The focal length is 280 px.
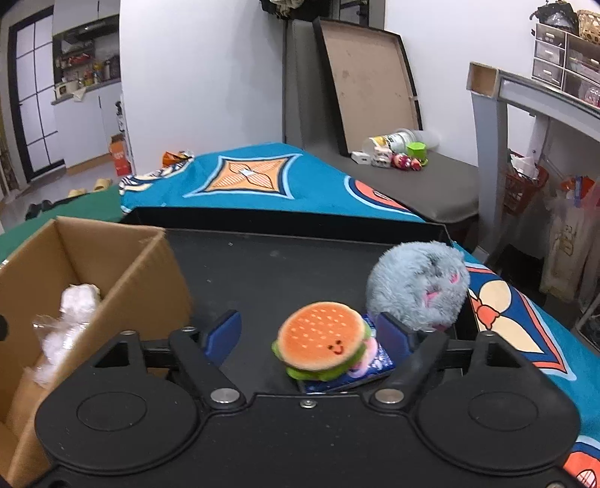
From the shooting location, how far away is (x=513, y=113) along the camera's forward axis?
0.524m

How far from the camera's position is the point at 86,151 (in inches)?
71.29

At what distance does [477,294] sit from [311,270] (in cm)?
17.6

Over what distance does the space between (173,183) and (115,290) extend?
0.397 m

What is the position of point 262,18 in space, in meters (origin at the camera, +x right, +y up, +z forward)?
(-0.250, 1.234, 1.130)

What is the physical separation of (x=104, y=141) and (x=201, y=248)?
2.486 metres

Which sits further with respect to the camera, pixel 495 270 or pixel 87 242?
pixel 495 270

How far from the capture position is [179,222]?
13.28 inches

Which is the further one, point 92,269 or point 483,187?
point 483,187

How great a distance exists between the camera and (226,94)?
130.9cm

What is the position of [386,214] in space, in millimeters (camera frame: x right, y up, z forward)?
(104, 43, 364)

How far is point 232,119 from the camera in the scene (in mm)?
1403

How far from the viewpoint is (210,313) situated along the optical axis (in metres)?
0.237

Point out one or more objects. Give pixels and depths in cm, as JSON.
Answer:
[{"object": "blue packet", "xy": [375, 360], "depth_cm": 17.9}, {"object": "burger plush", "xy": [323, 345], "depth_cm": 15.9}, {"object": "grey fluffy plush", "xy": [416, 285], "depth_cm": 18.5}, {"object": "grey bench", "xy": [424, 184], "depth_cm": 55.2}, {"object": "black tray", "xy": [270, 263], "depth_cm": 29.0}]

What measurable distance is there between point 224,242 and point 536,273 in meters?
0.711

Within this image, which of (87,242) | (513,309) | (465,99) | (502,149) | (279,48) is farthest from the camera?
(279,48)

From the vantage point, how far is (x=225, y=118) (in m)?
1.378

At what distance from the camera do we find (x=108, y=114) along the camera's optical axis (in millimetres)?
1756
